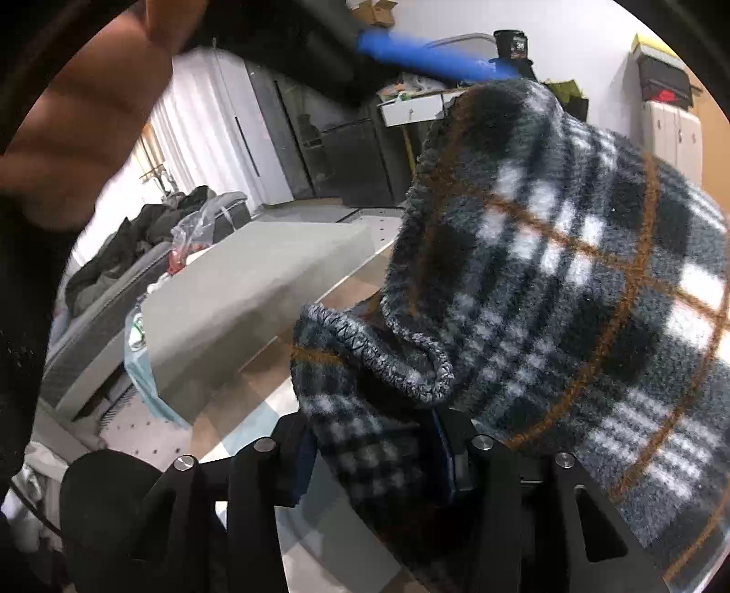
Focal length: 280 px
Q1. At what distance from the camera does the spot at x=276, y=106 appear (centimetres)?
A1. Estimated at 199.5 cm.

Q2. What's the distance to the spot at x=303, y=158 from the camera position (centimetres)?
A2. Depth: 233.7 cm.

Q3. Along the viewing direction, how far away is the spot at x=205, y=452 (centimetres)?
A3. I'd estimate 22.6 cm.

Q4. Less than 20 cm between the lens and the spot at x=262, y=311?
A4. No.

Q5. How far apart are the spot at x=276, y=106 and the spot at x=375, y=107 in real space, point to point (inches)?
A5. ~47.1 in

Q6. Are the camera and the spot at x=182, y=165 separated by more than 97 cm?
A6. Yes.

